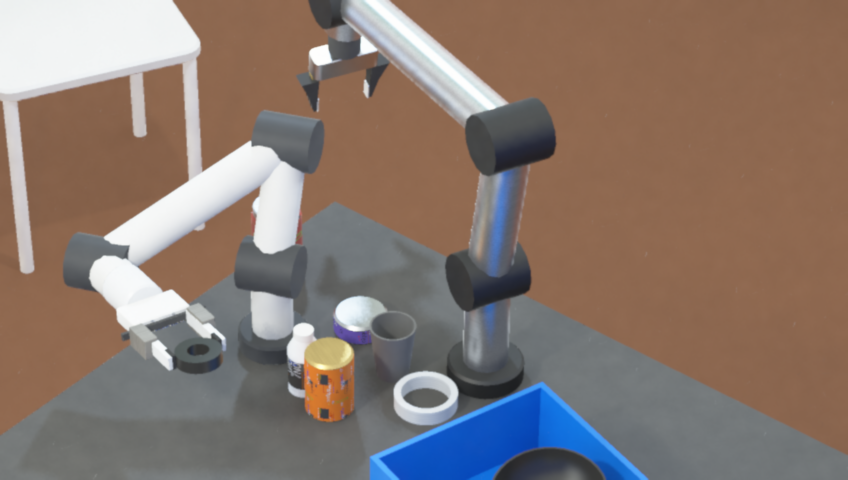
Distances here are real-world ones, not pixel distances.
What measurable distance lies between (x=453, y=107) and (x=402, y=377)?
0.477 m

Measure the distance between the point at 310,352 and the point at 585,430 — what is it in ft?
1.436

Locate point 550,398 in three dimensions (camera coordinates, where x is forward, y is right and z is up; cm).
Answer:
(382.9, 18.4, -23.0)

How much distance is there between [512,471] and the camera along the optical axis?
372.0cm

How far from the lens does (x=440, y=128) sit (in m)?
5.953

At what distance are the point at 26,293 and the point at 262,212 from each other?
1.600 metres

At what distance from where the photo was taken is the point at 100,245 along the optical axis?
392.3cm

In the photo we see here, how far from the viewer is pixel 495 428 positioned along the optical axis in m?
3.831

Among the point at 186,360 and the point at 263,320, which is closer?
the point at 186,360

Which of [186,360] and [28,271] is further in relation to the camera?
[28,271]

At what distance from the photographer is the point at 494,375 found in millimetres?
3994

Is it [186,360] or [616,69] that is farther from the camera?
[616,69]

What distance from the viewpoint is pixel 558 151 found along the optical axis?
5.885 m

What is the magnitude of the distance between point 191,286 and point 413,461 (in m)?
1.797

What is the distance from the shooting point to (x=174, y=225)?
3934mm

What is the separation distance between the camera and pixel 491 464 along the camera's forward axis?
386.9cm

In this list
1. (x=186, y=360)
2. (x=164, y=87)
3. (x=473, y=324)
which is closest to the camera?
(x=186, y=360)

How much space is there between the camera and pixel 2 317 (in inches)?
212.45

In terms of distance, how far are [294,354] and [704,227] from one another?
1.892 m

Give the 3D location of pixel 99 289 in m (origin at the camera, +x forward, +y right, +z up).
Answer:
(3.900, -0.480, -0.073)

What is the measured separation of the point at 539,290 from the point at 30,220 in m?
1.109

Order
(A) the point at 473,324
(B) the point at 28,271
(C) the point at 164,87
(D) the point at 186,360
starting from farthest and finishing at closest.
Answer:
(C) the point at 164,87
(B) the point at 28,271
(A) the point at 473,324
(D) the point at 186,360

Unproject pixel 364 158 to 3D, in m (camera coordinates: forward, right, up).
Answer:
(5.857, -0.132, 0.181)
